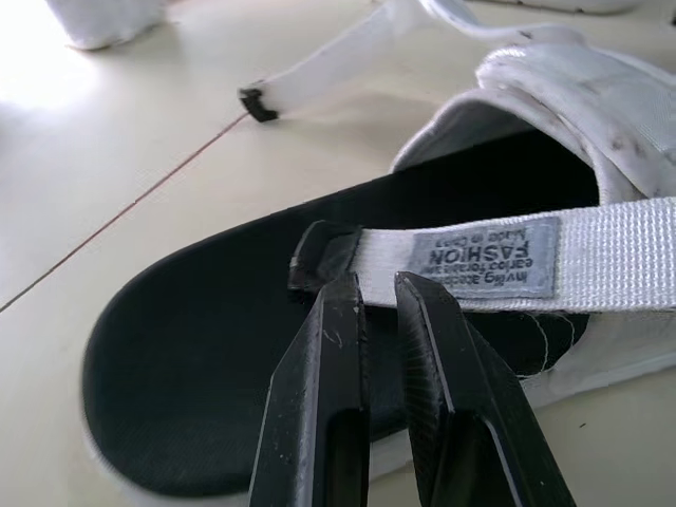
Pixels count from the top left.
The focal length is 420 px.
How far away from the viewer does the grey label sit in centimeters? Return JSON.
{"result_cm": 10.1}

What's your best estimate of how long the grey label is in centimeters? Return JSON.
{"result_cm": 3.6}

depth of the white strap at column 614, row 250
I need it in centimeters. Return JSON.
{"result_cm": 8.8}

